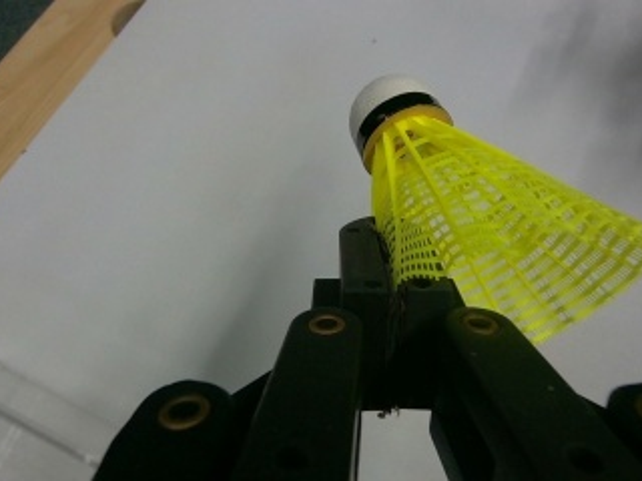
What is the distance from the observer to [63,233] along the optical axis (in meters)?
0.291

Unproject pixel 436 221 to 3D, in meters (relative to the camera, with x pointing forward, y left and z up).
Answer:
(0.091, -0.024, 0.004)

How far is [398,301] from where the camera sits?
0.082 meters

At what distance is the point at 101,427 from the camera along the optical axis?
0.248 m

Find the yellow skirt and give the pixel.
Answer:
(482, 229)

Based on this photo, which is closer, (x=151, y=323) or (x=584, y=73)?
(x=151, y=323)

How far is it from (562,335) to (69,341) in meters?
0.293

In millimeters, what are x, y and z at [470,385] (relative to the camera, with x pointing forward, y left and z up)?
(62, -22, -21)

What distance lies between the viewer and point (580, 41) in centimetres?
32.0

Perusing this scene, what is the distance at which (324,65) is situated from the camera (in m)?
0.328

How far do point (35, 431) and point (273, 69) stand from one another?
28.1 centimetres

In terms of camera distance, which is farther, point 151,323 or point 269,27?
point 269,27

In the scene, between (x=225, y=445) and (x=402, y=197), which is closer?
(x=225, y=445)

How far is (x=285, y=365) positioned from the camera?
63 mm

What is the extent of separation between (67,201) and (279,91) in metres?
0.166

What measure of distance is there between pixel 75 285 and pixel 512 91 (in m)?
0.325

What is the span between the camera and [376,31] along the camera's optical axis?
33.7 cm

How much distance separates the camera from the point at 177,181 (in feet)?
0.986
